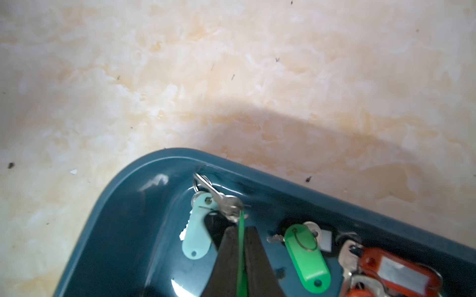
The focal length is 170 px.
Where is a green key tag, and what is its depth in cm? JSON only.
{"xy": [300, 240], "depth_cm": 12.5}
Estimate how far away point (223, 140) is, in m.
0.161
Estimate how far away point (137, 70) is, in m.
0.186
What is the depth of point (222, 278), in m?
0.062
